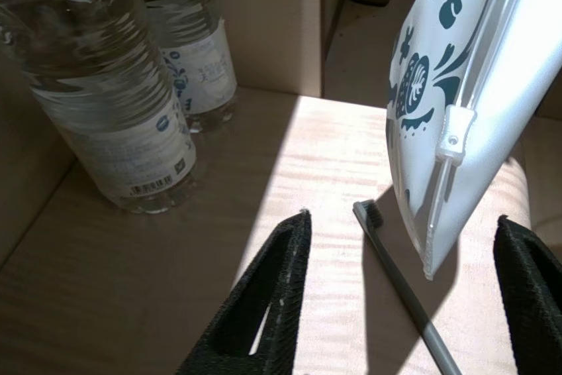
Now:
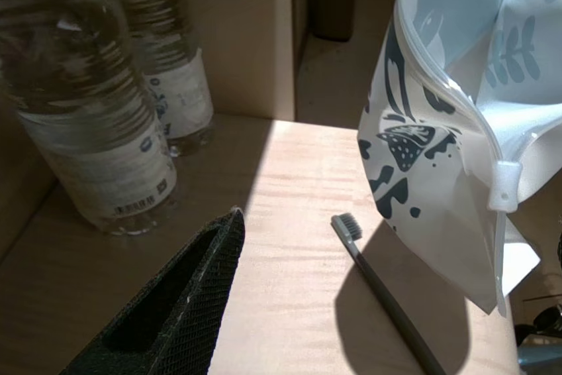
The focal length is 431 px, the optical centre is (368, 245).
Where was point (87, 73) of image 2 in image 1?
[101, 48]
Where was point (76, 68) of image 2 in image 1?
[90, 43]
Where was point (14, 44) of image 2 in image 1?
[22, 17]
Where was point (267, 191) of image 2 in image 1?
[289, 173]
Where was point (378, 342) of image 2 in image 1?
[394, 338]
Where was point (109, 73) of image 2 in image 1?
[124, 47]
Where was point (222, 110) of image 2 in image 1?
[246, 84]
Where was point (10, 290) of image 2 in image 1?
[31, 265]
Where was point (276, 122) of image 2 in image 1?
[301, 98]
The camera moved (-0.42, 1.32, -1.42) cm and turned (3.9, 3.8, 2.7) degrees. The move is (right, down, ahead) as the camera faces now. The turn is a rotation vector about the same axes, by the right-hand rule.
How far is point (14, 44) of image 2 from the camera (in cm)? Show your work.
Match in image 1: (22, 17)
Lens distortion: small
Corrected for the turn = (22, 17) rotated by (-3.9, -3.8, -2.7) degrees = (-25, 59)
Shift in x = -25 - 14 = -39 px
Pixels from centre = -25 - 368 = -393 px
Depth = (focal length * move right - pixels from centre * move ahead) / shift = (431 * (-0.42) - (-393) * (-1.42)) / (-39) = (-181.02 - 558.06) / (-39) = -739.08 / (-39) = 19.0 cm
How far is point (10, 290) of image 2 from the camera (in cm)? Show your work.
Match in image 1: (31, 265)
Lens distortion: small
Corrected for the turn = (31, 265) rotated by (-3.9, -3.8, -2.7) degrees = (-18, 314)
Shift in x = -18 - 10 = -28 px
Pixels from centre = -18 - 368 = -386 px
Depth = (focal length * move right - pixels from centre * move ahead) / shift = (431 * (-0.42) - (-386) * (-1.42)) / (-28) = (-181.02 - 548.12) / (-28) = -729.14 / (-28) = 26.0 cm
